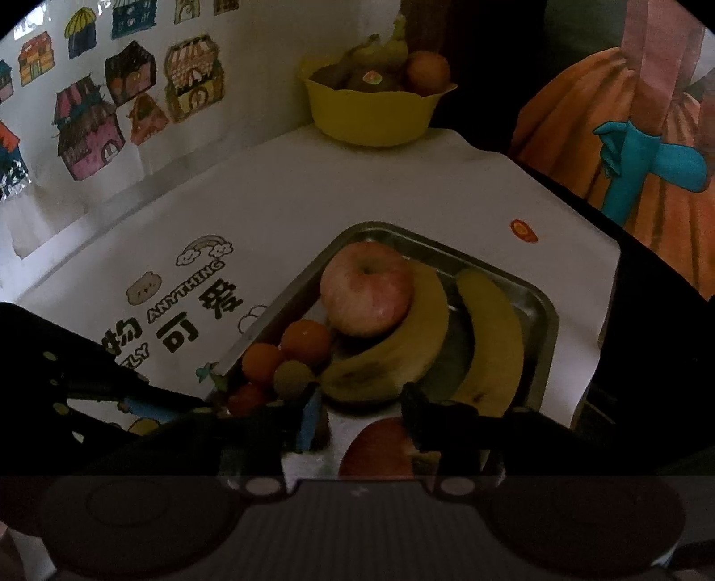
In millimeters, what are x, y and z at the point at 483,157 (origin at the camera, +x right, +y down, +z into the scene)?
(183, -223, 429)

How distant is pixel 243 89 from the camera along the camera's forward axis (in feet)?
1.13

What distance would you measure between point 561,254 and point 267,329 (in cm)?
31.4

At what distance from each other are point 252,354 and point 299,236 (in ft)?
0.47

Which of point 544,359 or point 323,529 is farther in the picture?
point 544,359

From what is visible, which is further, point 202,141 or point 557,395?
point 202,141

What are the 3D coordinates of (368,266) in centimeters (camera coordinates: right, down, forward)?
(0.6, -2.8, 21.7)

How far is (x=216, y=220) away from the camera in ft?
1.04

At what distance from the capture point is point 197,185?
1.169 ft

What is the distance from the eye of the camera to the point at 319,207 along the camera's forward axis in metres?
0.33

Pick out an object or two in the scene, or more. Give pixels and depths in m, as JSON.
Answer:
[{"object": "red apple", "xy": [380, 452], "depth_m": 0.142}, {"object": "yellow bowl", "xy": [371, 112], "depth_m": 0.341}, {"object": "counter", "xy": [358, 188], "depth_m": 0.357}, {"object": "large apple", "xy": [367, 291], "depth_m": 0.206}]

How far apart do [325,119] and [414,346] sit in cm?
33.7

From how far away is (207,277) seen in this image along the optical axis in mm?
271

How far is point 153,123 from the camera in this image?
277mm

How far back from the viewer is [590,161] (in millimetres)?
495

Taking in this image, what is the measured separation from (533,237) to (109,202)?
1.627ft

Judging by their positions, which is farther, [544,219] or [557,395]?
[544,219]

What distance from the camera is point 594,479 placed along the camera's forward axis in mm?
47
